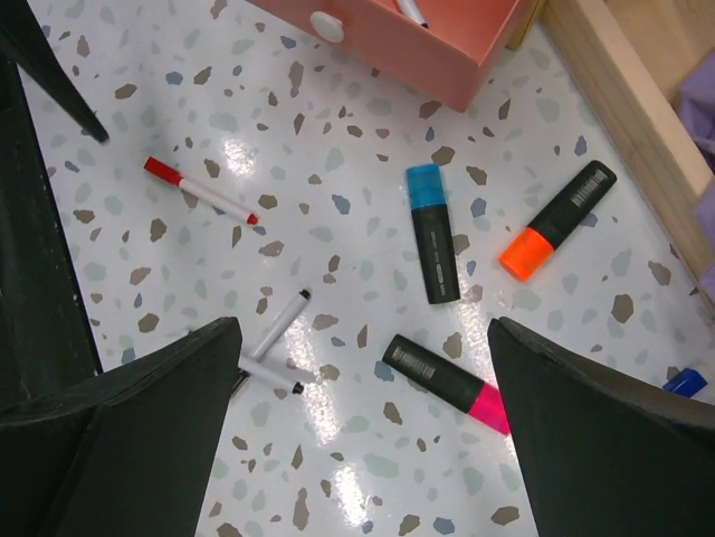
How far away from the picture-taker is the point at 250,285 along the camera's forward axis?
0.354 meters

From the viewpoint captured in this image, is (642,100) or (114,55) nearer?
(642,100)

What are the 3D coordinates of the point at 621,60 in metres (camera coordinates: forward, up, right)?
(0.287, 0.142, 0.169)

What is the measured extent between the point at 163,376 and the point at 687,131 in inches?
13.95

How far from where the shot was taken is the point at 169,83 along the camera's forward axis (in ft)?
1.236

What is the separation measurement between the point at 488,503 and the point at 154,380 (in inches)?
12.00

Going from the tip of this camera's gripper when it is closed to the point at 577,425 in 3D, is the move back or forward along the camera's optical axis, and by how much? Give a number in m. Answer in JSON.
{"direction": "back", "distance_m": 0.061}

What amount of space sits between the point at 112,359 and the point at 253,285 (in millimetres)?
134

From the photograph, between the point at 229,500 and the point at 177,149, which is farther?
the point at 177,149

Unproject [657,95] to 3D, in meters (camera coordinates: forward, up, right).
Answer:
(0.283, 0.117, 0.190)

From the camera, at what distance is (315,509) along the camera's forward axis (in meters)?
0.334

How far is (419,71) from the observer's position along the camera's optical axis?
0.252 m

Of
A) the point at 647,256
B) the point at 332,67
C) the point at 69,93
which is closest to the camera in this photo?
the point at 69,93

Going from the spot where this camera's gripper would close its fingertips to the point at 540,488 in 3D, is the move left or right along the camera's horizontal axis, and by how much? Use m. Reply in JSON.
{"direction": "right", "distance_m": 0.044}

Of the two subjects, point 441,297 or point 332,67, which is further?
point 332,67

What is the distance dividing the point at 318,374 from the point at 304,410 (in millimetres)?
30

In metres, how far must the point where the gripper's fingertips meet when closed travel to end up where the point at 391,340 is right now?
0.194

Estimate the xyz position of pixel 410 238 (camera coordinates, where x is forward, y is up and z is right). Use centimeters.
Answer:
(34.4, 2.8, 3.4)

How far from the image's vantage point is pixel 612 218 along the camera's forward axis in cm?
33.0

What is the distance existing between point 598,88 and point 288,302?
28.1cm

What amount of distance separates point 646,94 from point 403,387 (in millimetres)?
261

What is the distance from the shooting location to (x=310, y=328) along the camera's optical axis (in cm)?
34.6

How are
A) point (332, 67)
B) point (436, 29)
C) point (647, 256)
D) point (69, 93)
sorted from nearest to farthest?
1. point (69, 93)
2. point (436, 29)
3. point (647, 256)
4. point (332, 67)

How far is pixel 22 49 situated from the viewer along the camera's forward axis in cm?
18.5

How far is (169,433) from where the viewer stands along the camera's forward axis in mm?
97

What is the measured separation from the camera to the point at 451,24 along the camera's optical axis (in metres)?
0.274

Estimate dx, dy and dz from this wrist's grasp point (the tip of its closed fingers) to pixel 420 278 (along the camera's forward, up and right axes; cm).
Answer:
(19.2, 1.6, 4.3)
